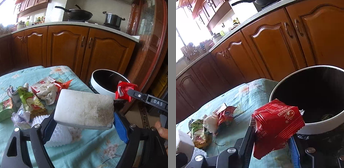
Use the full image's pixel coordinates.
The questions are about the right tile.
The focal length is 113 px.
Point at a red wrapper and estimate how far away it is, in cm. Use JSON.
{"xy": [277, 126], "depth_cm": 10.6}
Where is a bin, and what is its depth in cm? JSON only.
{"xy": [328, 121], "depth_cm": 15.2}
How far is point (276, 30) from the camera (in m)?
0.621
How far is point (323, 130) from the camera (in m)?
0.162
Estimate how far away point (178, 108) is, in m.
1.162
